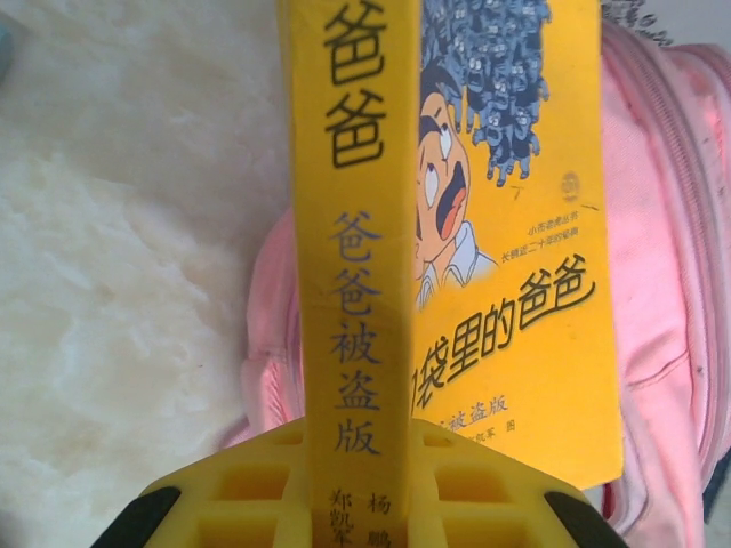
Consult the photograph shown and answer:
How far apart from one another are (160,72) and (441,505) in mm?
319

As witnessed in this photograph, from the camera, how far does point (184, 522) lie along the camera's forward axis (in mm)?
56

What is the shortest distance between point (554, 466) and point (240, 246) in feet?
0.764

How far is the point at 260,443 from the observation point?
7.8 cm

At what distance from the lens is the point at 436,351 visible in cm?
12.8

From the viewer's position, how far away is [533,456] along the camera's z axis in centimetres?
14.1

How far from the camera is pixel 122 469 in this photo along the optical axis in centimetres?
25.3

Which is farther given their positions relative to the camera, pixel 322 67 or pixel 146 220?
pixel 146 220

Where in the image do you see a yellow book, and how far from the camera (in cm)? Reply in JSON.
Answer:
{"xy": [348, 287], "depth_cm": 5.1}

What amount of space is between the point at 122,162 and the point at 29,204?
0.056 meters

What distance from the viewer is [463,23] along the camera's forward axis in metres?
0.123

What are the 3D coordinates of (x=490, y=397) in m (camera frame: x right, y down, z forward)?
(0.040, 0.036, 0.135)

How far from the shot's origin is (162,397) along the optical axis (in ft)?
0.884

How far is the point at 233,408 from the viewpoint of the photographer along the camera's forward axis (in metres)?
0.291

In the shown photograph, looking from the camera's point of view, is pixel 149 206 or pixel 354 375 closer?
pixel 354 375

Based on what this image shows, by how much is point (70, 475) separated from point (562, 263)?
0.266 metres

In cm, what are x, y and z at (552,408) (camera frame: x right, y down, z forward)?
(6.2, 4.2, 14.3)

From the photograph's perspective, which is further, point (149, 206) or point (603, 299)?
point (149, 206)
